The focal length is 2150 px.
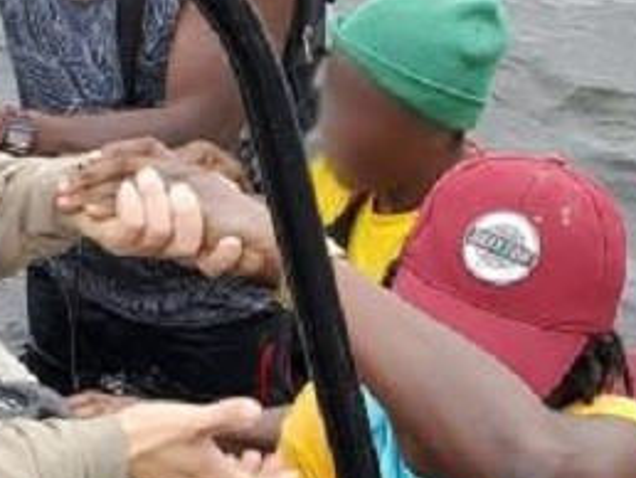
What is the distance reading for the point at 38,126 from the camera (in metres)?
4.21

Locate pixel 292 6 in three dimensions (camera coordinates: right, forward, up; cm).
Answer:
(-5, 430, 47)

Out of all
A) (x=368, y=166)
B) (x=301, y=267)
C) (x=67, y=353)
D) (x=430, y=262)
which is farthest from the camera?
(x=67, y=353)

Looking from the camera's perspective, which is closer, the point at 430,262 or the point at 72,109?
the point at 430,262

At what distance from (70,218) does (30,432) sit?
1.26ft

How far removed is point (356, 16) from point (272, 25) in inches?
8.6

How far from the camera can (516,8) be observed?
9342mm

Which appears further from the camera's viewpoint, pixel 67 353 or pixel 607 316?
pixel 67 353

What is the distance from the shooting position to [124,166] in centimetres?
265

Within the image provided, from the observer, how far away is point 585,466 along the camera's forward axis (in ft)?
8.78

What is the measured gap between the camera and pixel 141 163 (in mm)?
2641

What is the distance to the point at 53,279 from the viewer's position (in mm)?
4772

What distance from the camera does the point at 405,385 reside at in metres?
2.70

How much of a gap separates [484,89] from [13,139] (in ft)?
3.06

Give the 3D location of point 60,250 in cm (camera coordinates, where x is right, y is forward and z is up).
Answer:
(-37, 307, -2)

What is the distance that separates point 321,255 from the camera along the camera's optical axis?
6.07 feet

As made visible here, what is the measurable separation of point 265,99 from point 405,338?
3.31 feet

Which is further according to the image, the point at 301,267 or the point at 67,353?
the point at 67,353

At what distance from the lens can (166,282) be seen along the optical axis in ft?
14.8

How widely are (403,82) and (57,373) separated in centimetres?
145

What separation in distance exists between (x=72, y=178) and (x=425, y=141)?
4.35 feet

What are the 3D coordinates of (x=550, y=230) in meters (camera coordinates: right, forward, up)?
(0.31, 2.82, 0.01)

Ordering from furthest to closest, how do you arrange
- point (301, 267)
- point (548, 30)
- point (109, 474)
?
1. point (548, 30)
2. point (109, 474)
3. point (301, 267)
